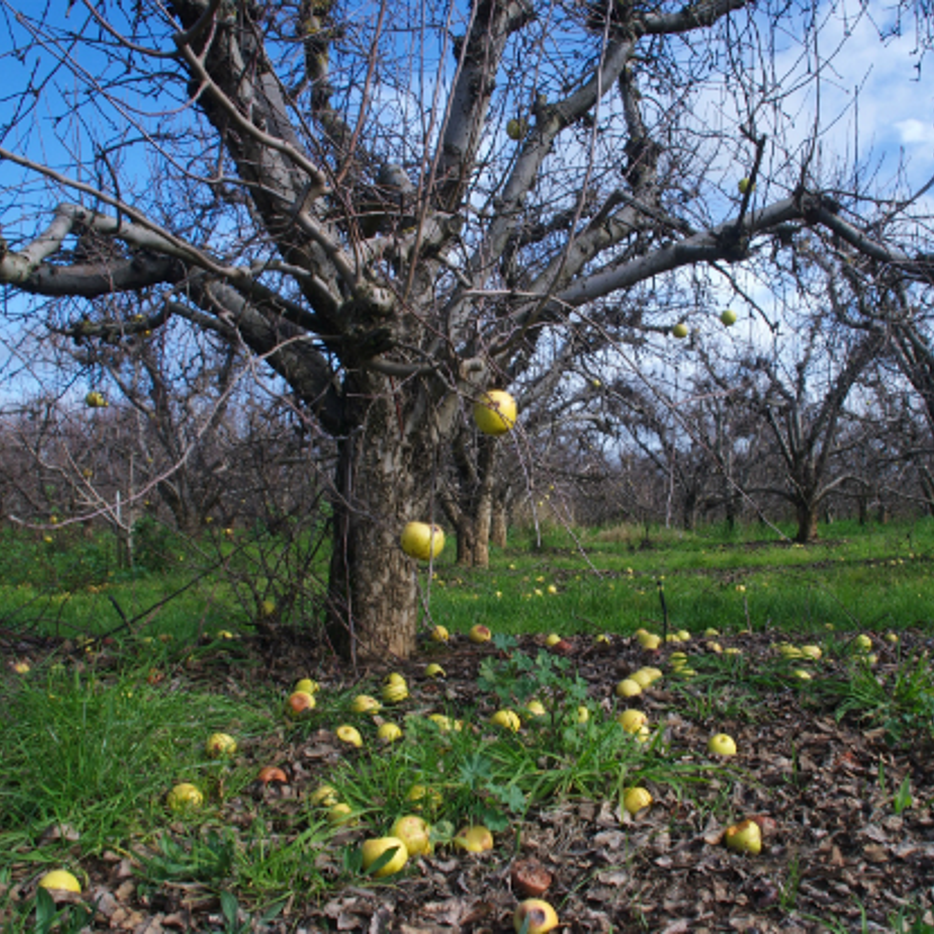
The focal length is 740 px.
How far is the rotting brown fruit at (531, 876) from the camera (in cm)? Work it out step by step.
Opposite edges: (510, 877), (551, 877)
True size ≈ 9.9 cm
Size in the image = 551 - 510 = 41 px
Depth = focal length * true size / size in the image = 740 * 9.9 / 41 = 178.7 cm
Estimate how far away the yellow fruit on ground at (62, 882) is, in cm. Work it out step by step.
Opposite edges: (38, 884), (81, 886)
True size ≈ 9.8 cm
Size in the image = sqrt((81 - 38)^2 + (886 - 884)^2) = 43 px
Depth = focal length * true size / size in the image = 740 * 9.8 / 43 = 168.7 cm
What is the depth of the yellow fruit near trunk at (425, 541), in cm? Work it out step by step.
Opposite edges: (399, 540), (444, 540)
True size ≈ 16.8 cm
Size in the image = 444 - 399 = 45 px
Depth = focal length * true size / size in the image = 740 * 16.8 / 45 = 276.3 cm
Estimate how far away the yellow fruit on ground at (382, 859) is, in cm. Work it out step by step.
Opposite edges: (361, 855), (409, 855)
True size ≈ 11.5 cm
Size in the image = 409 - 361 = 48 px
Depth = focal length * true size / size in the image = 740 * 11.5 / 48 = 177.3 cm
